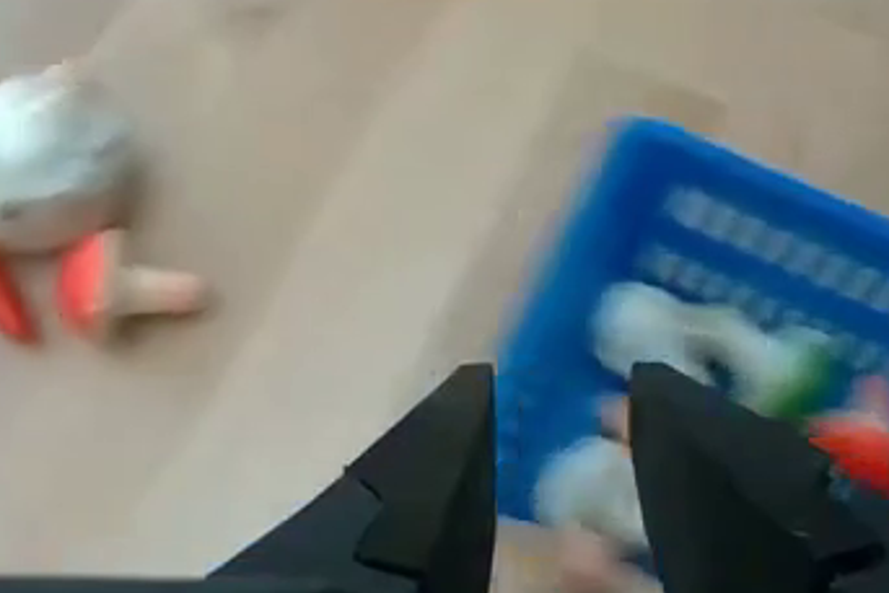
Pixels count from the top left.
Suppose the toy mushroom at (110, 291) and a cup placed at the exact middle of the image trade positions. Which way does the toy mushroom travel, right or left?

Right

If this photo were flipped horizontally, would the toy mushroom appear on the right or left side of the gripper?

Right

